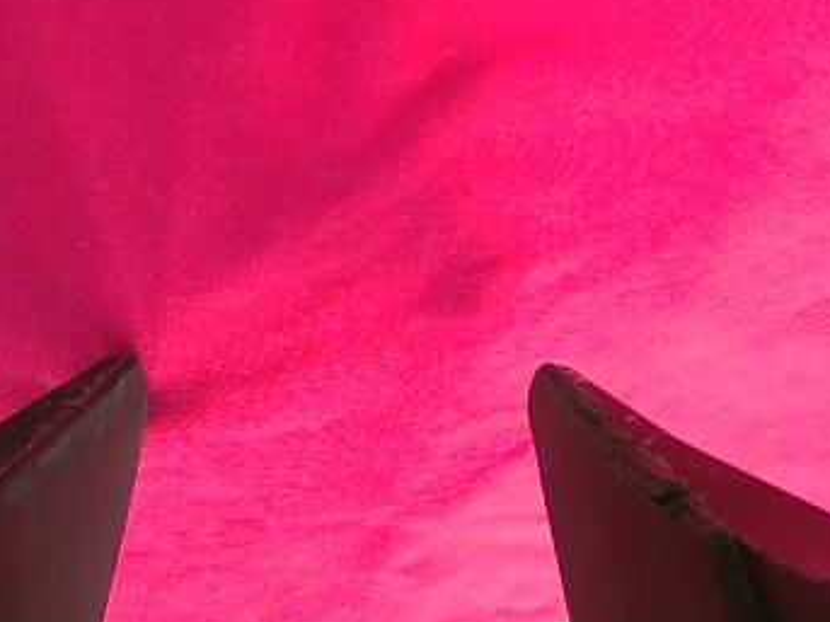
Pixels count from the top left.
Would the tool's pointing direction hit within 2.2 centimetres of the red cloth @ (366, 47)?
no
